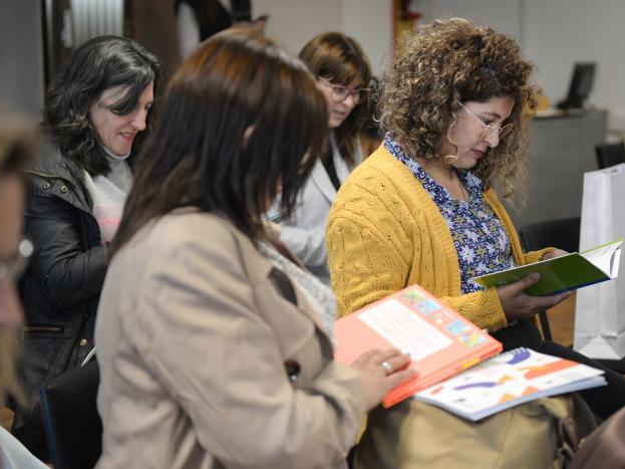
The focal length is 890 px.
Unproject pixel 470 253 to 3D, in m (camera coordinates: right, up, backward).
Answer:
(0.37, -0.05, -2.12)

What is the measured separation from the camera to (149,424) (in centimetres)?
121

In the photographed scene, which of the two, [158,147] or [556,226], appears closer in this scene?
[158,147]

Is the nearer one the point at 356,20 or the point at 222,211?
the point at 222,211

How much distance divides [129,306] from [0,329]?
0.28 m

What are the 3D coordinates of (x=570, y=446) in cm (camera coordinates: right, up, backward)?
(44, -36, -151)

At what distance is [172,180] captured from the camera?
4.03 ft

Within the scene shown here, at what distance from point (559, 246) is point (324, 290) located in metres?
1.78

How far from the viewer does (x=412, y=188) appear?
210 cm

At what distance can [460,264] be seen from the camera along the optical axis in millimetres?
2104

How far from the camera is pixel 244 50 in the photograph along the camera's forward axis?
1.25 m

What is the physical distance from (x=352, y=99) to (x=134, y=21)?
2.58 meters

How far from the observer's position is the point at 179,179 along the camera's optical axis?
123cm

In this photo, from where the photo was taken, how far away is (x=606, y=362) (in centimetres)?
267

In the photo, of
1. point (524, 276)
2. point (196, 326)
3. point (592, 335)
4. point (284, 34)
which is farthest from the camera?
point (284, 34)

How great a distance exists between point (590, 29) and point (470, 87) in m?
7.15

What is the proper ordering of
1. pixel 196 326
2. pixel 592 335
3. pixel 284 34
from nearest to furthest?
1. pixel 196 326
2. pixel 592 335
3. pixel 284 34

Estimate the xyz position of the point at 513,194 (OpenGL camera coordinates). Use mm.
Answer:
(548, 110, -2435)

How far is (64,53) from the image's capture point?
5.02 metres

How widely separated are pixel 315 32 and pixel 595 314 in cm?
475

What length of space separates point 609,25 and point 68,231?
7524 millimetres

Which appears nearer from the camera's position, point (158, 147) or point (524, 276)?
point (158, 147)

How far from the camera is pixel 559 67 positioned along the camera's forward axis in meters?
8.93
